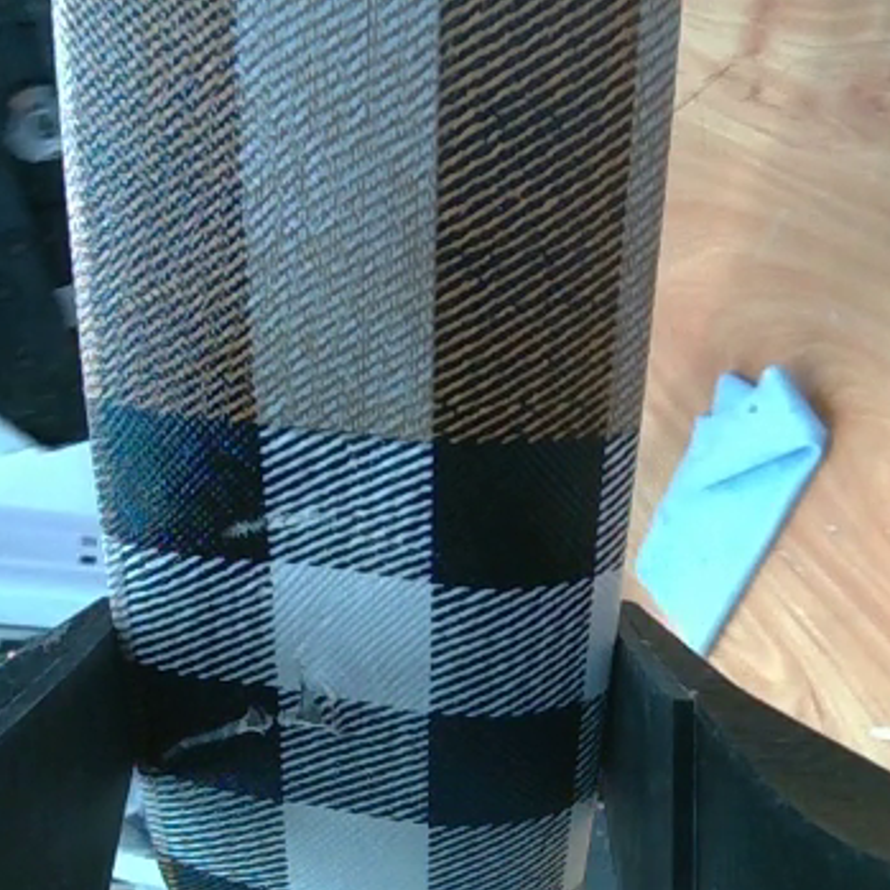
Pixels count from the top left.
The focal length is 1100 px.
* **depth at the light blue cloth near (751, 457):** 41.2 centimetres
